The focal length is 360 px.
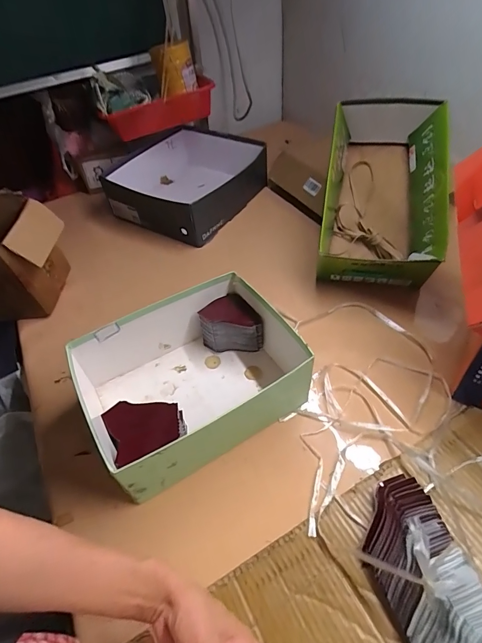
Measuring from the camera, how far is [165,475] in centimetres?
47.6

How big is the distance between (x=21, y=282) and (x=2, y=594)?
1.633 ft

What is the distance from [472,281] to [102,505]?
561 mm

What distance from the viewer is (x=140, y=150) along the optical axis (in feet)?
3.300

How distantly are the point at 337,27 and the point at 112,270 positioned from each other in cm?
86.5

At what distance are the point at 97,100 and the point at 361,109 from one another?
2.129 feet

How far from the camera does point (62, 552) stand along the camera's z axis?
13.37 inches

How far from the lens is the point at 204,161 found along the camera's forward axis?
1.110 m

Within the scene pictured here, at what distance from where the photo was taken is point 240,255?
0.914 metres

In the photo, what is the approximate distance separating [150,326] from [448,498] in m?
0.492

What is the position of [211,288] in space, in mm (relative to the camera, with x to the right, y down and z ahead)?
(-50, -57, 619)

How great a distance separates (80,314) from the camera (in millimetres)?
768

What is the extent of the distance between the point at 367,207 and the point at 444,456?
52.4 cm

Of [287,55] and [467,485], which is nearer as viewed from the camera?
[467,485]

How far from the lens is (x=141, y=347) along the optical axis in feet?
2.059

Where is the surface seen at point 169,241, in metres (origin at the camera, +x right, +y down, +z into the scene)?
(-0.179, -0.201, 0.911)

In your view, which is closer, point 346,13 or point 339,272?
point 339,272

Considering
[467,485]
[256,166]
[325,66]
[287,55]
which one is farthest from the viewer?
[287,55]

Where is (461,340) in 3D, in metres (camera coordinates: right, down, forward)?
(0.461, 0.040, 0.758)

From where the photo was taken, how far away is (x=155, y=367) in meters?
0.646

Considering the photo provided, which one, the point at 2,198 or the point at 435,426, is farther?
the point at 2,198

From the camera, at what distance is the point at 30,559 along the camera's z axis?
1.082ft

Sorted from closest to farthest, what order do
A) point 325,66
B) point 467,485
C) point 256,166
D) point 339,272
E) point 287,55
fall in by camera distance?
point 467,485 < point 339,272 < point 256,166 < point 325,66 < point 287,55
